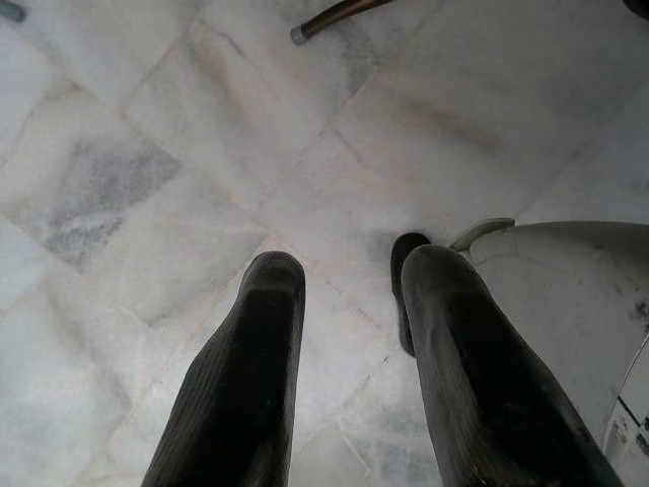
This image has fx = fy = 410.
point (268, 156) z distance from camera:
64.3 centimeters.
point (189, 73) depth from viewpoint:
64.4 centimeters.
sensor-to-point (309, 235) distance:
64.5 centimeters.
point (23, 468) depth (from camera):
68.2 centimeters.
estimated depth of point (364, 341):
64.7 centimeters.
